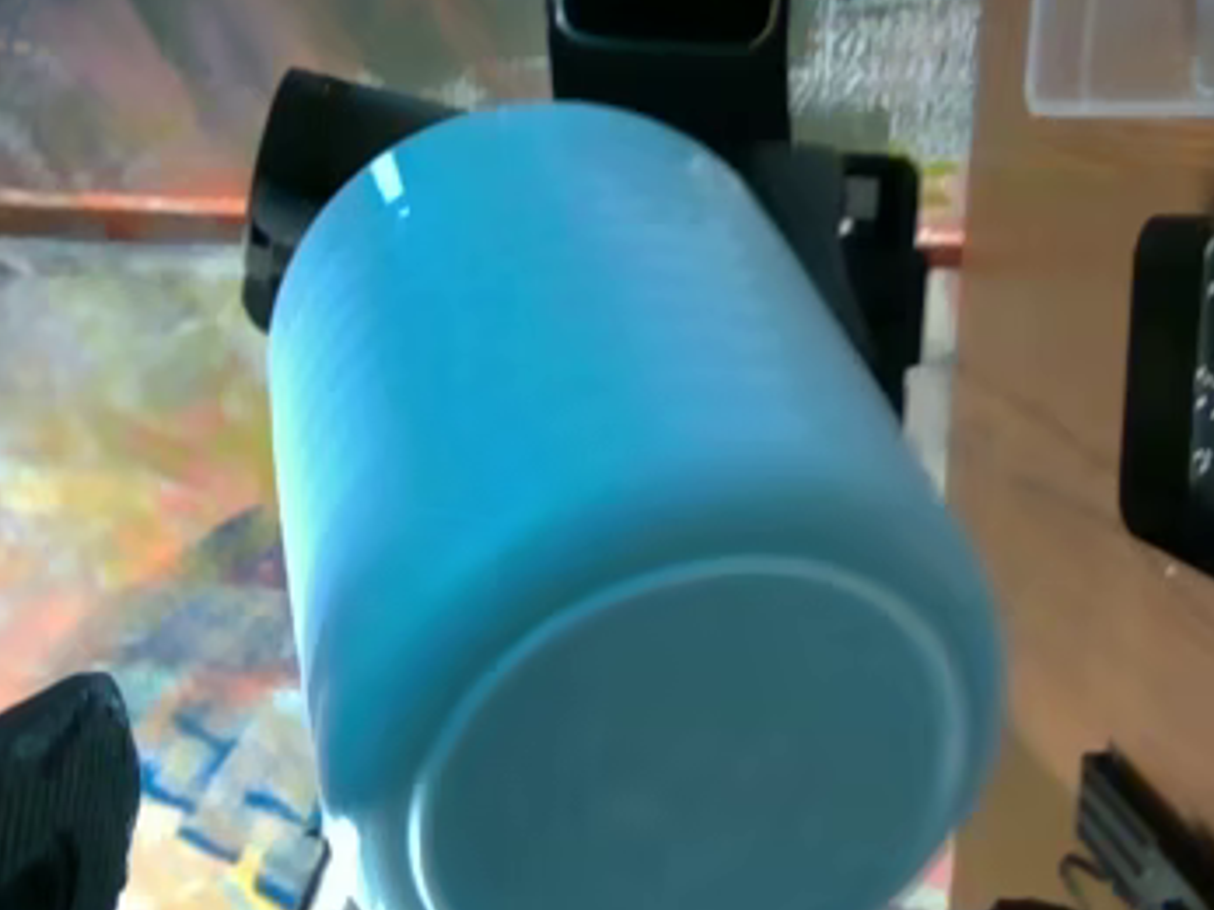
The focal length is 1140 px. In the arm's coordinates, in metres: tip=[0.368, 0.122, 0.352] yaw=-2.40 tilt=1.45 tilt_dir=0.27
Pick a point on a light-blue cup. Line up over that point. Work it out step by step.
Light-blue cup: at (645, 642)
Going straight down, the gripper lands at: (893, 752)
Error right in the image ≈ 0.014 m, after correcting for the viewing angle (in raw pixels, the point is left of the landing spot)
Error up in the image ≈ 0.013 m
Image right, in the arm's axes = (cos(yaw), sin(yaw)) = (cos(-2.40), sin(-2.40)) = (-0.737, -0.675)
Image up, in the arm's axes = (-sin(yaw), cos(yaw)) = (0.675, -0.737)
Move = error right × image right + error up × image up = 0.014 × (-0.737, -0.675) + 0.013 × (0.675, -0.737) = (-0.002, -0.019) m
New position = tip + move = (0.368, 0.122) + (-0.002, -0.019) = (0.366, 0.103) m
Distance to move = √((-0.002)² + (-0.019)²) = 0.019 m
Already lined up (within 0.02 m)? 0.019 < 0.02, so yes
